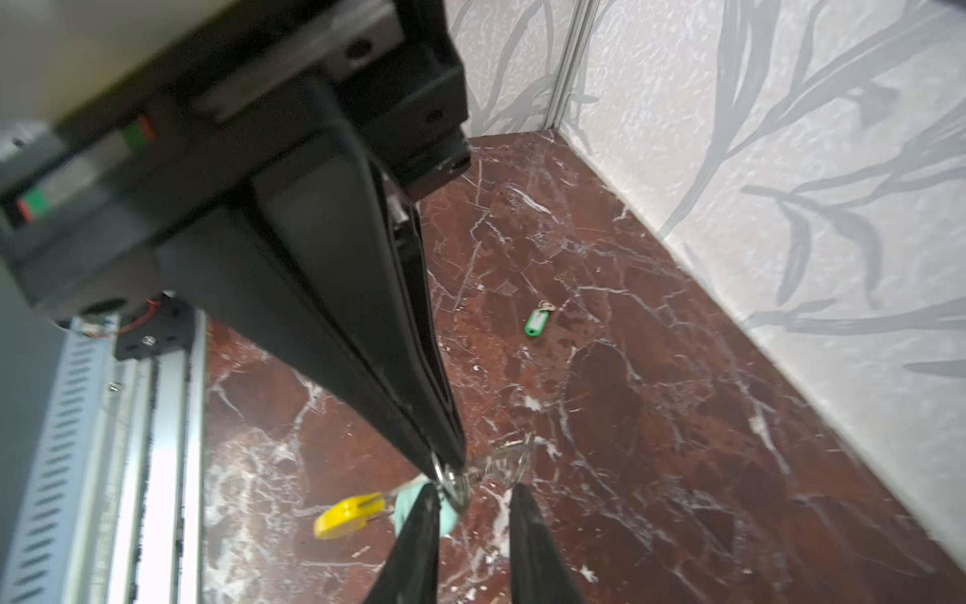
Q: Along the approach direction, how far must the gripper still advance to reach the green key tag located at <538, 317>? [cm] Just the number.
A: 35.4
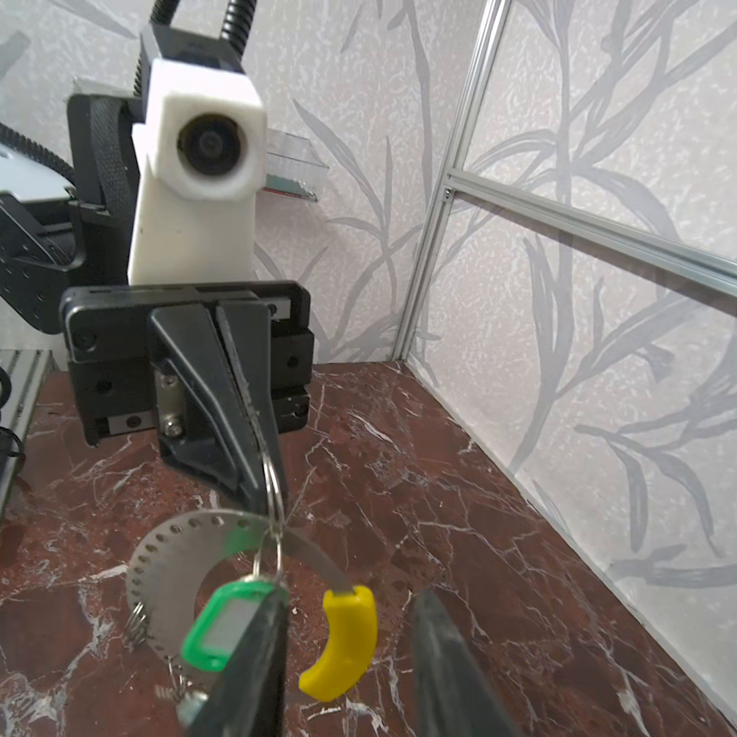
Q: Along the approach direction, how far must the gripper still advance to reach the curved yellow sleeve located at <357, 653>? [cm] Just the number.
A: 1.6
